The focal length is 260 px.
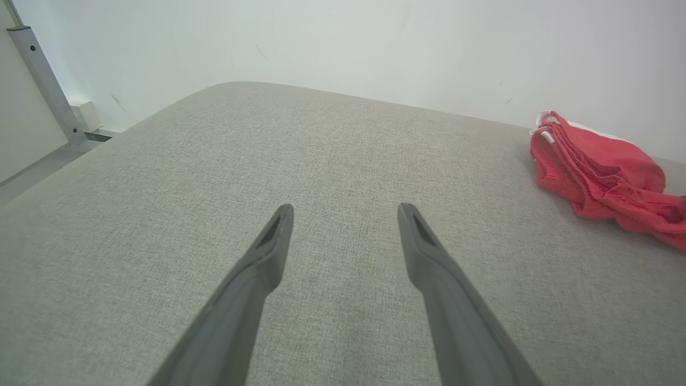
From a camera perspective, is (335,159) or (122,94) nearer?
(335,159)

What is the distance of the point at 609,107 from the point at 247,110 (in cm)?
76.5

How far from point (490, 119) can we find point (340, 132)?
1.564ft

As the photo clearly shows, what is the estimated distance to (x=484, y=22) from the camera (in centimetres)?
50.5

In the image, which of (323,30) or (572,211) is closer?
(572,211)

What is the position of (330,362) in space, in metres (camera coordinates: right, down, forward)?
(-0.008, 0.094, 0.154)

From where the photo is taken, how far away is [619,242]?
8.87 inches

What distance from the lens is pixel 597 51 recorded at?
49.9 centimetres

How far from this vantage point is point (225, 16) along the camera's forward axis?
560 mm

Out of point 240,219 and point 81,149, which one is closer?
point 240,219

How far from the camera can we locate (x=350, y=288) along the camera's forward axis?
18.0 centimetres

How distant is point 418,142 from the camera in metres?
0.32

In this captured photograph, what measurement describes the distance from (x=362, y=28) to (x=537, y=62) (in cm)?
37.7

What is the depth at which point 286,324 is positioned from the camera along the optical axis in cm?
16.4

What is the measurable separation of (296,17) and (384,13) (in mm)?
187

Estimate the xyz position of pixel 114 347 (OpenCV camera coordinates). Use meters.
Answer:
(-0.139, 0.086, 0.149)

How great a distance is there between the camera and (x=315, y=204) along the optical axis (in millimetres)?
228

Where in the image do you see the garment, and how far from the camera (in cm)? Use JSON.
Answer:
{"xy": [599, 171], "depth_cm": 22.7}
